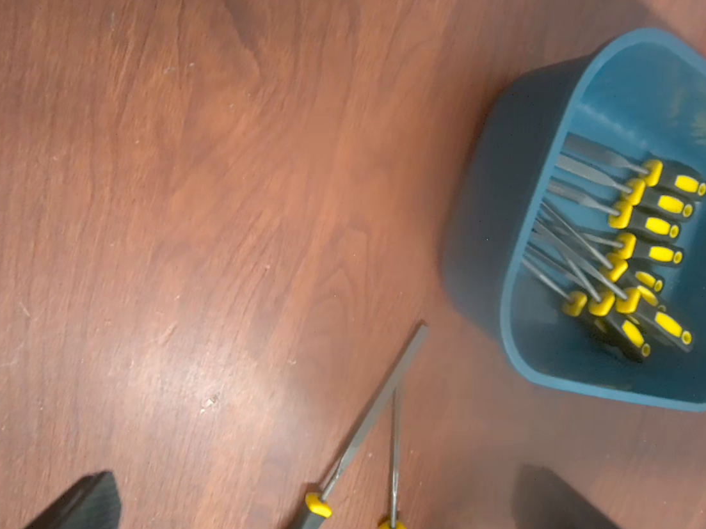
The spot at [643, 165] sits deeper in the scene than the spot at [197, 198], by 12 centimeters.
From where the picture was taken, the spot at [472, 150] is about 26 centimeters away.
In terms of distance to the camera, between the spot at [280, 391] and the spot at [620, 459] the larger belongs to the spot at [620, 459].
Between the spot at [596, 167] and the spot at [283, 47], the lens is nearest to the spot at [283, 47].
